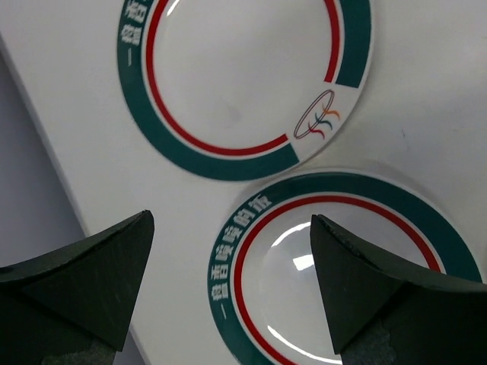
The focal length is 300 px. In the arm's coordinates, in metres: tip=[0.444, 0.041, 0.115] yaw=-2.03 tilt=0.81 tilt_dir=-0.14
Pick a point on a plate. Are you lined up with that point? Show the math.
Plate: pixel (237, 87)
Where the gripper would land, going straight down: (270, 195)
Error right in the picture ≈ -0.030 m
Error up in the picture ≈ 0.084 m
Picture right, in the arm's axes = (cos(yaw), sin(yaw)) = (cos(-2.03), sin(-2.03)) = (-0.443, -0.896)
Picture up, in the arm's axes = (-sin(yaw), cos(yaw)) = (0.896, -0.443)
Move = error right × picture right + error up × picture up = -0.030 × (-0.443, -0.896) + 0.084 × (0.896, -0.443) = (0.089, -0.010) m
Goal = tip + move = (0.444, 0.041) + (0.089, -0.010) = (0.533, 0.031) m
Length of the move = √(0.089² + (-0.010)²) = 0.090 m
Lined up (within 0.02 m)? 0.090 ≥ 0.02, so no
